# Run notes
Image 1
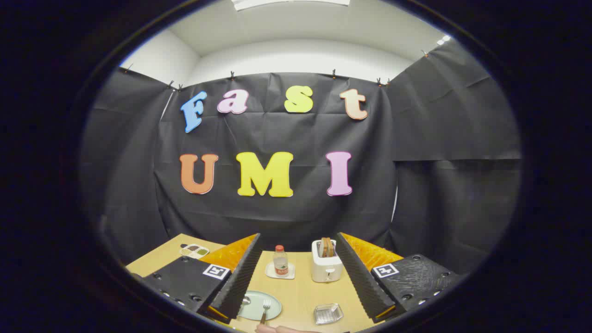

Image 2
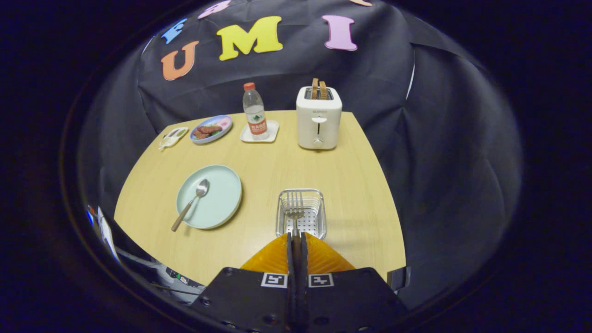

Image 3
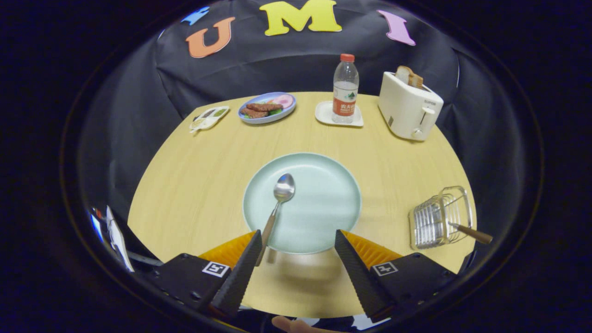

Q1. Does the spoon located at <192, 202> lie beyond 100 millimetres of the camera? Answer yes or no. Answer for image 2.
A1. yes

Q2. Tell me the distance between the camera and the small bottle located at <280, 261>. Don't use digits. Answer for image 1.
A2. four hundred seventy-five millimetres

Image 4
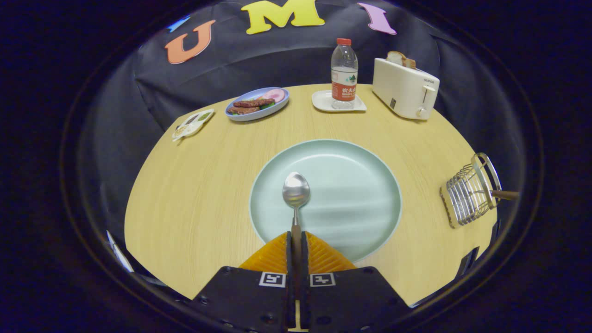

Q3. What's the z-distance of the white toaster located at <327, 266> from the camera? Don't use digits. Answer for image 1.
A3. four hundred twenty-one millimetres

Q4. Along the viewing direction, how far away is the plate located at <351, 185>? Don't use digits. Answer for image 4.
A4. two hundred sixteen millimetres

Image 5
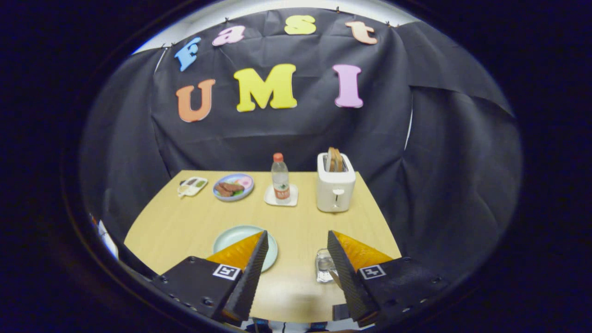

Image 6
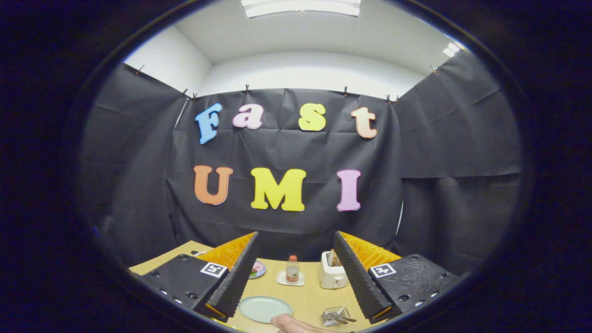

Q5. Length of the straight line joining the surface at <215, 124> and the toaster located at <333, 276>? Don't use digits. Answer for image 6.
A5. one thousand four hundred four millimetres

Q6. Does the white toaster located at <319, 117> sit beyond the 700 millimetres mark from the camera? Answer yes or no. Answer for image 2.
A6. no

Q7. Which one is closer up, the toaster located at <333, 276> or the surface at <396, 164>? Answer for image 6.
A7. the toaster located at <333, 276>

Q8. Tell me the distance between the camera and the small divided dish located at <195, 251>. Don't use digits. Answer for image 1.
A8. five hundred seventy-eight millimetres

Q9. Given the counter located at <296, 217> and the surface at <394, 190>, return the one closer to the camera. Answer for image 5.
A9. the counter located at <296, 217>

